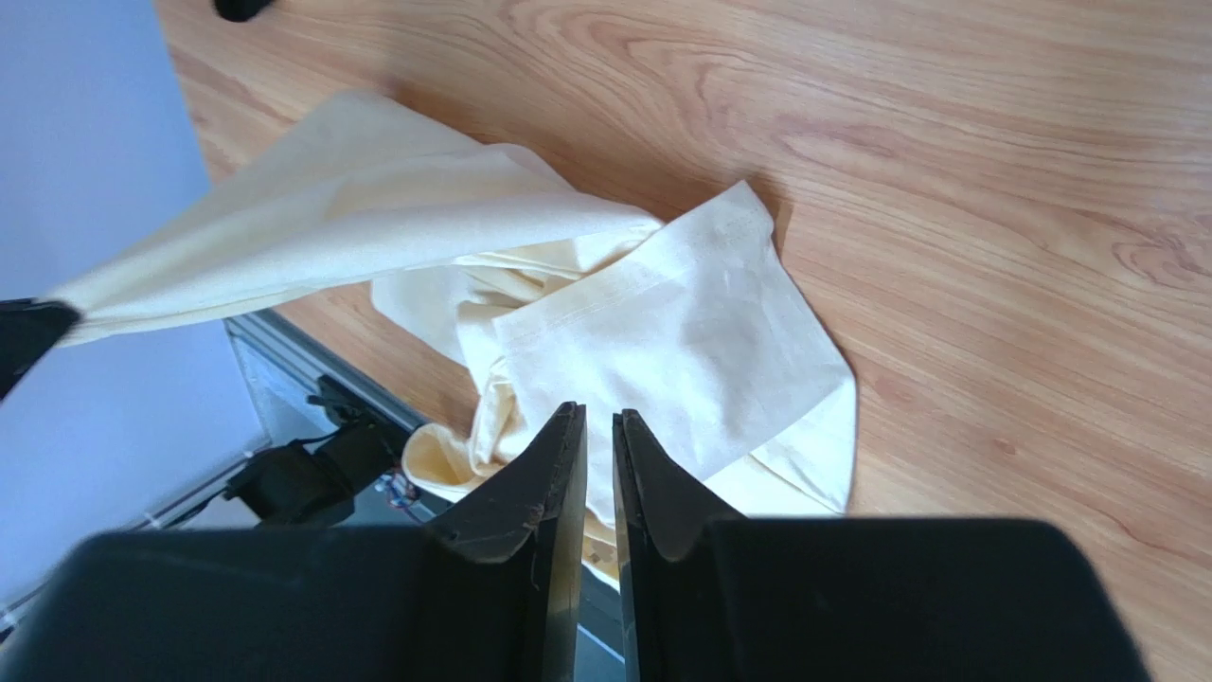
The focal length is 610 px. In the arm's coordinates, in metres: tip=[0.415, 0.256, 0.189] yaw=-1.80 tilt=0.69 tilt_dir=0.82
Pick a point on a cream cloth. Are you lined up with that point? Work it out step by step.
Cream cloth: at (603, 309)
Where the gripper would land if lowered vertically: (823, 209)
Offset right in the picture ≈ -0.087 m
Offset up in the picture ≈ -0.057 m
Picture right, in the arm's axes = (cos(yaw), sin(yaw)) = (cos(-1.80), sin(-1.80)) = (-0.227, -0.974)
Picture up, in the arm's axes = (-sin(yaw), cos(yaw)) = (0.974, -0.227)
Move = offset right × picture right + offset up × picture up = -0.087 × (-0.227, -0.974) + (-0.057) × (0.974, -0.227) = (-0.036, 0.098) m
New position = tip + move = (0.415, 0.256) + (-0.036, 0.098) = (0.379, 0.354) m
Length of the move = √((-0.036)² + 0.098²) = 0.104 m
Lined up (within 0.02 m)? 0.104 ≥ 0.02, so no
